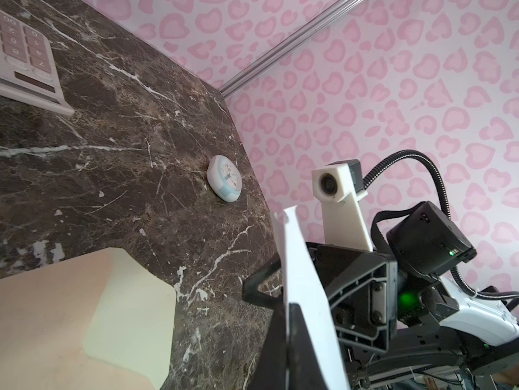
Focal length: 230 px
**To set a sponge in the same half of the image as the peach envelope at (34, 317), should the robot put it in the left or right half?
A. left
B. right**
A. left

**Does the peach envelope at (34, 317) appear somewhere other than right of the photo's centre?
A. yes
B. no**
A. yes

